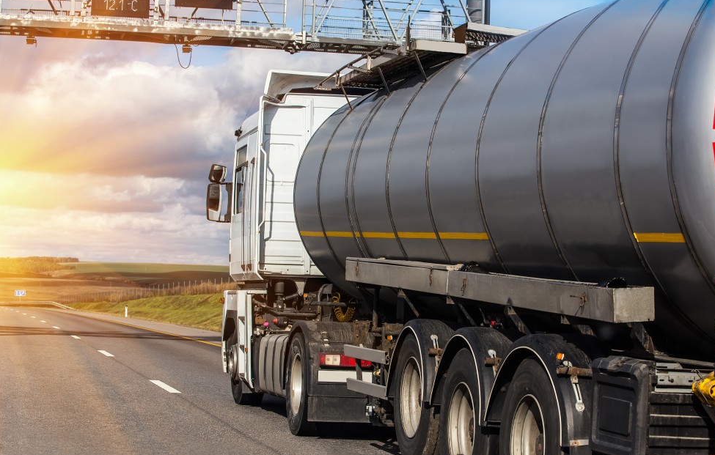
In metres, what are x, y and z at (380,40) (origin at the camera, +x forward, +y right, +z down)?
(25.35, 0.57, -4.71)

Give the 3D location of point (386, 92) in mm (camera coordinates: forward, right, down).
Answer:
(10212, 298, -1370)

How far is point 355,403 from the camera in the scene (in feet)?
34.8

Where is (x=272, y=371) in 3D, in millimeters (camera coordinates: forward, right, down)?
(12395, -1047, 1768)

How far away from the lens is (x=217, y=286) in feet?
242

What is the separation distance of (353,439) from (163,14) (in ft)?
55.3

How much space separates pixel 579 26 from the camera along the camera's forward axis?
684cm

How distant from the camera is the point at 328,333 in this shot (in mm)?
10920

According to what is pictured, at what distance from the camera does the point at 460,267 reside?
7.82m

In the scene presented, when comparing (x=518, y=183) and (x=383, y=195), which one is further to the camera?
(x=383, y=195)

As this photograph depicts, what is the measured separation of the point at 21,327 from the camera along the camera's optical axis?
37.9 m

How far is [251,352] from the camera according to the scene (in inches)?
531

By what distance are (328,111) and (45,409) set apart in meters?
5.32

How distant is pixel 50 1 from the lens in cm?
2517

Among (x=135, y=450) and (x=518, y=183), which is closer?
(x=518, y=183)

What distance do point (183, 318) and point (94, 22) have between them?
32.6 meters

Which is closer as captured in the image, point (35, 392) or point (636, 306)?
point (636, 306)

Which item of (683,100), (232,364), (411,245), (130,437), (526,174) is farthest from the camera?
(232,364)

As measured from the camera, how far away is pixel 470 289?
755 centimetres

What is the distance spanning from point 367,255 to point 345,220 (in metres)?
0.51

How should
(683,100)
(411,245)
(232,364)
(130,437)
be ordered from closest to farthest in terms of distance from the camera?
(683,100), (411,245), (130,437), (232,364)

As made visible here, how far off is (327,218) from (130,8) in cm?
1595

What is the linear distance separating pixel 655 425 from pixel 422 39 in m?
5.07
